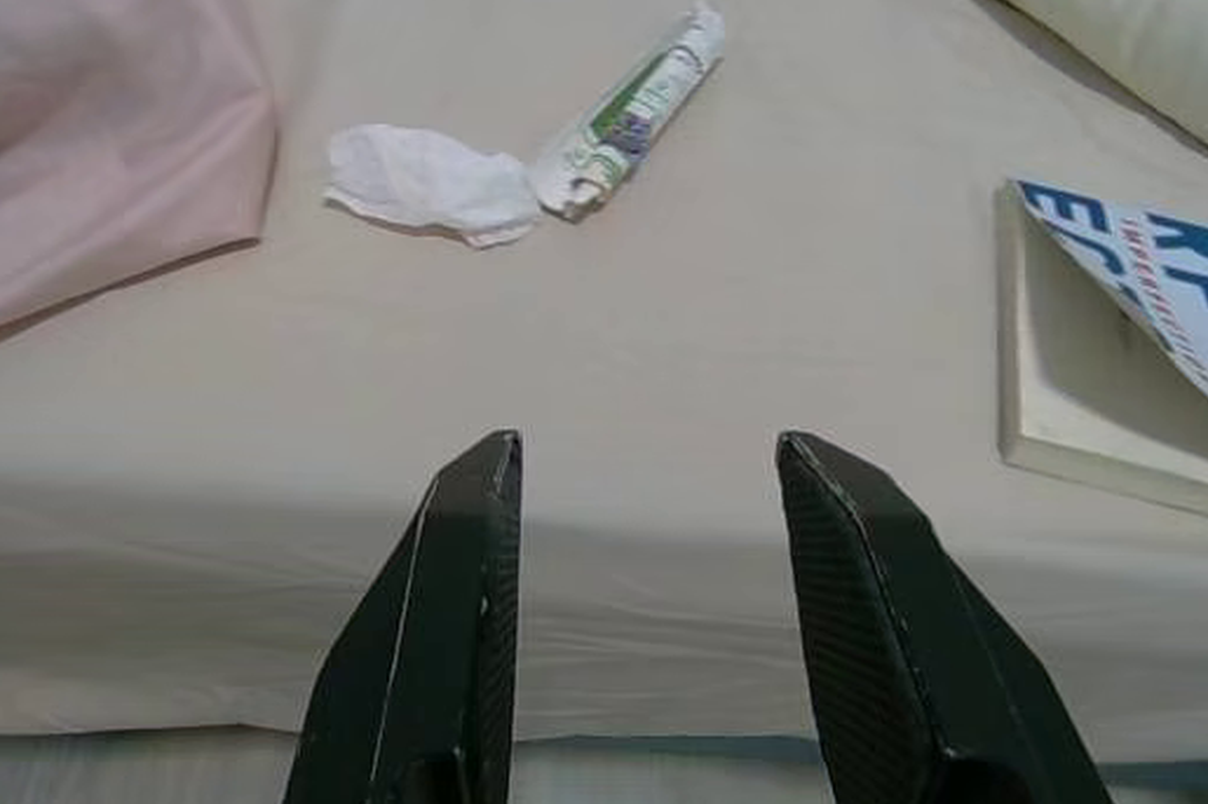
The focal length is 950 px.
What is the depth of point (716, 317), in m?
0.419
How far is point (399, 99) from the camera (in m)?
0.459
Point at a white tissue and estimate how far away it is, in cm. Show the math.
Position in the image: (416, 179)
Edge pixels: (329, 155), (537, 211)
Apparent size = √((537 - 329)² + (211 - 155)²) = 215 px
Physical size ≈ 10.0 cm
Distance = focal length × physical size / apparent size = 950 × 10.0 / 215 = 44.2 cm
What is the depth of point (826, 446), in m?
0.104
